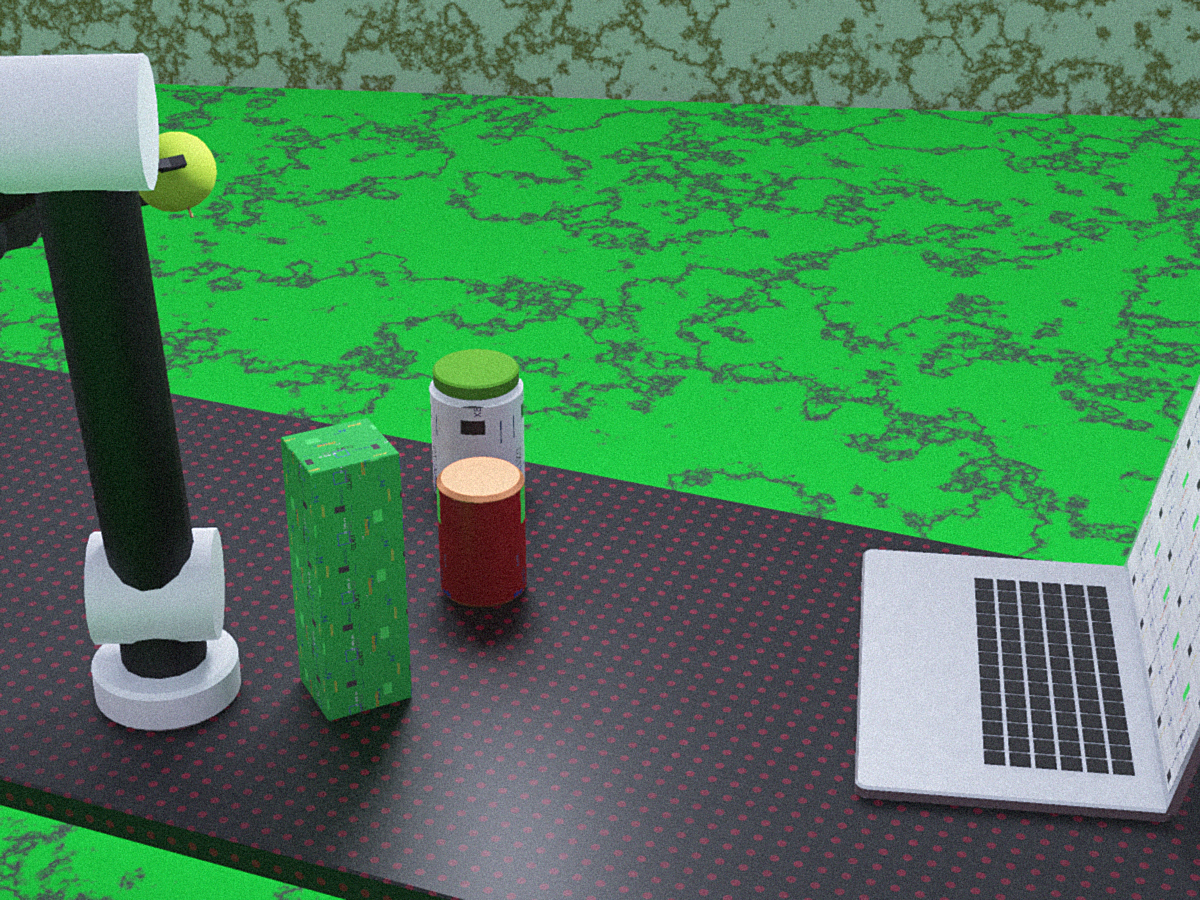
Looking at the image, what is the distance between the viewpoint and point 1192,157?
4.646 meters

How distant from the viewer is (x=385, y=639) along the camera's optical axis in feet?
5.325

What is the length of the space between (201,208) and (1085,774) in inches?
124.28

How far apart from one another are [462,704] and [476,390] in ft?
1.068

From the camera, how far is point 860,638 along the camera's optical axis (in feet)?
5.632

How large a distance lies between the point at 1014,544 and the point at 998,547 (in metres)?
0.027

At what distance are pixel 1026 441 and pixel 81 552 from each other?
2.009 metres

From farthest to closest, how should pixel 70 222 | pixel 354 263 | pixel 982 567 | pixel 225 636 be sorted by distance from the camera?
pixel 354 263 → pixel 982 567 → pixel 225 636 → pixel 70 222

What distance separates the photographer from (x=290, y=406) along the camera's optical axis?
11.779 ft

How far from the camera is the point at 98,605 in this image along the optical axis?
157.7cm

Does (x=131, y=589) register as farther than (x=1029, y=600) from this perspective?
No

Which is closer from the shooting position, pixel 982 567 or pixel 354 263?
pixel 982 567

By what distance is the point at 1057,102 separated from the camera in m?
4.881

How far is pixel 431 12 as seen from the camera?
4.926 m

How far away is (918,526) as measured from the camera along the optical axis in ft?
10.626

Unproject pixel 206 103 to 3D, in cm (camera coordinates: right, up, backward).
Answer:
(-93.4, 82.3, -495.5)

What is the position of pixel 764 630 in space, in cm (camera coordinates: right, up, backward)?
(13.8, -15.1, -174.6)
